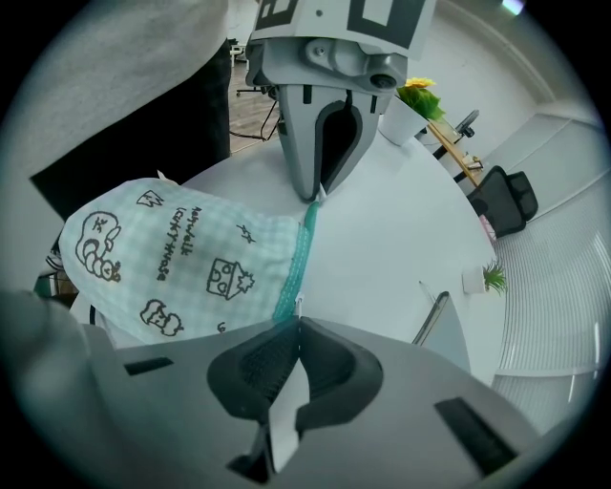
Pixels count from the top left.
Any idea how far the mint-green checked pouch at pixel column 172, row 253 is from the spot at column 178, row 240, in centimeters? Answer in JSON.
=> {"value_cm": 0.8}
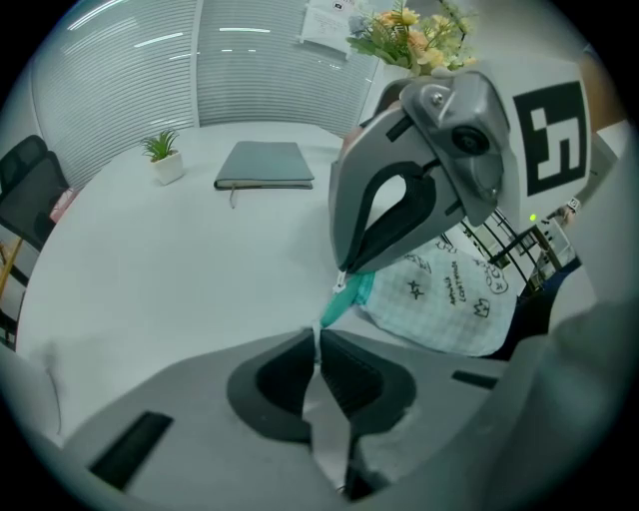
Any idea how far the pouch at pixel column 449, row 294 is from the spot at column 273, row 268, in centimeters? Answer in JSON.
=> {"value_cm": 15.5}
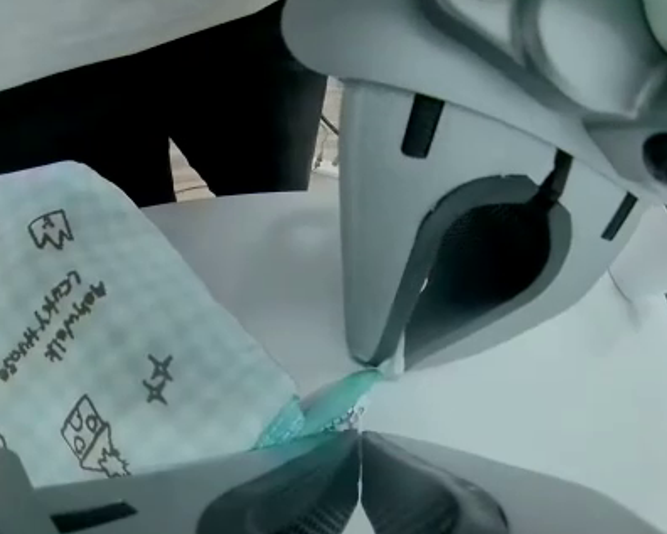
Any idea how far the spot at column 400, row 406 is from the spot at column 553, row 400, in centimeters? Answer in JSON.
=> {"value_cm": 11.5}
